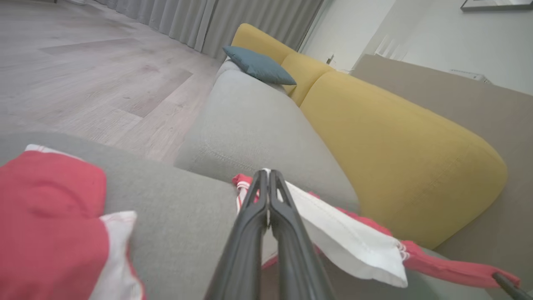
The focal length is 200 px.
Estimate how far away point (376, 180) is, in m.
0.69
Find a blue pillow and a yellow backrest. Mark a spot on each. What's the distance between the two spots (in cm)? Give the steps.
Blue pillow: pixel (254, 63), depth ≈ 145.9 cm
Yellow backrest: pixel (424, 170), depth ≈ 56.0 cm
Offset in the image plane ≈ 89.4 cm
Depth offset = 145.9 − 56.0 = 89.9 cm
Straight-line distance = √(offset in the image plane² + depth offset²) = √(89.4² + 89.9²) = 126.8 cm
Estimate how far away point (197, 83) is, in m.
1.88
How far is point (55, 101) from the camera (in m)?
0.82
